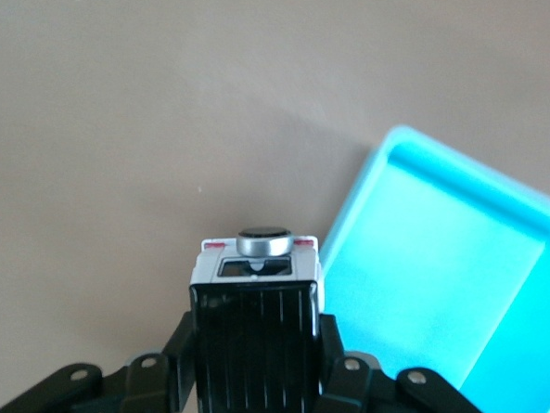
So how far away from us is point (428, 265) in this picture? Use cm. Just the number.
39.7
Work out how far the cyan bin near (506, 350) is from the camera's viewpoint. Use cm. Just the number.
37.3
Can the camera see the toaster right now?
no
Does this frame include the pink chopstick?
no
